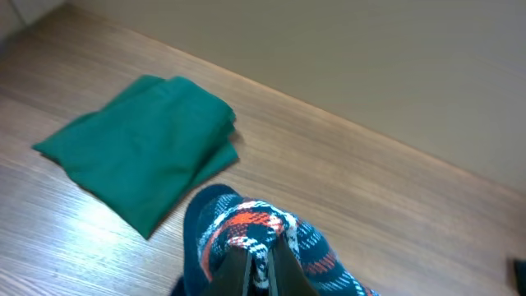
### Give me the width of the green garment at (140, 149), please.
A: 43.3 cm
B: 23.4 cm
B

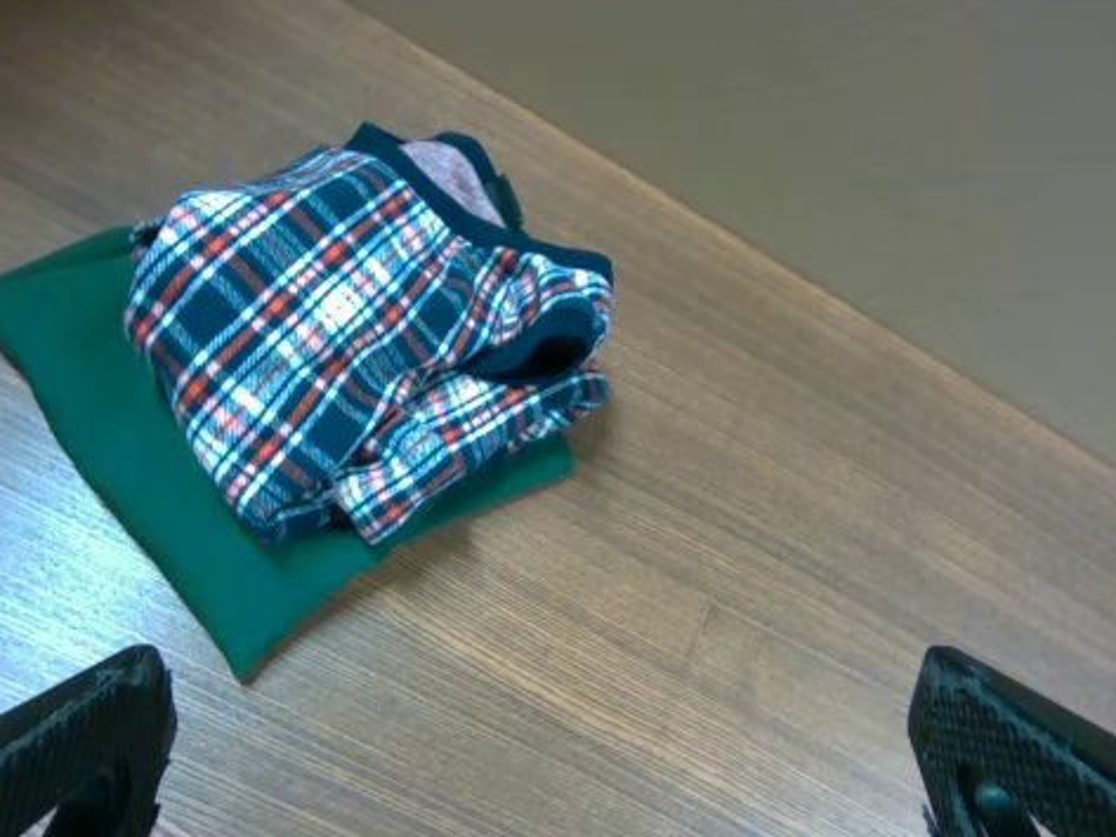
### Give me the width of the plaid cloth at (366, 333), please.
A: 18.8 cm
B: 55.4 cm
C: 32.3 cm
A

